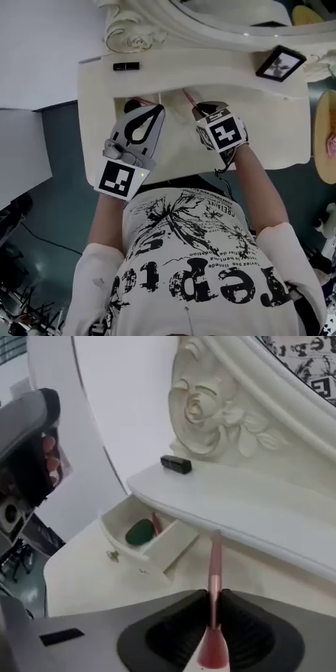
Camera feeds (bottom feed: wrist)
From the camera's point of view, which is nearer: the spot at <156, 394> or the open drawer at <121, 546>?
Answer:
open drawer at <121, 546>
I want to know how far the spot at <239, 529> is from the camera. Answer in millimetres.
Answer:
129
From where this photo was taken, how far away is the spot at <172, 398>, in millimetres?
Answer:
248
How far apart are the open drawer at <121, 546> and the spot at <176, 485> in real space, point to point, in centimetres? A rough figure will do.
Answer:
12
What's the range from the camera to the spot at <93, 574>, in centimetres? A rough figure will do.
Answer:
27
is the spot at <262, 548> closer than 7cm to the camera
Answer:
Nope.
